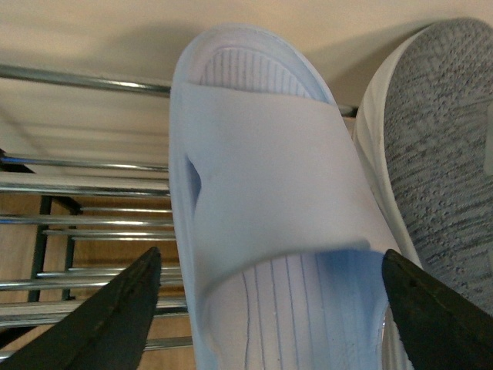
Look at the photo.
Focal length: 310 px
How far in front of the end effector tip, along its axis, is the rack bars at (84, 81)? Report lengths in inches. 3.4
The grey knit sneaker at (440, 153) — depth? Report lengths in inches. 6.1
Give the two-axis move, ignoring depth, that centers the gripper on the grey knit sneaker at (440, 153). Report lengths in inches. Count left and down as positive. (-3.6, -0.3)
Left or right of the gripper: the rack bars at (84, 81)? left
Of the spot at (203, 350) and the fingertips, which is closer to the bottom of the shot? the spot at (203, 350)
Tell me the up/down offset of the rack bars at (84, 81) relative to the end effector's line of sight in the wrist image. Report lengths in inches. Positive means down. -1.5
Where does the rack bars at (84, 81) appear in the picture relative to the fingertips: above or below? above
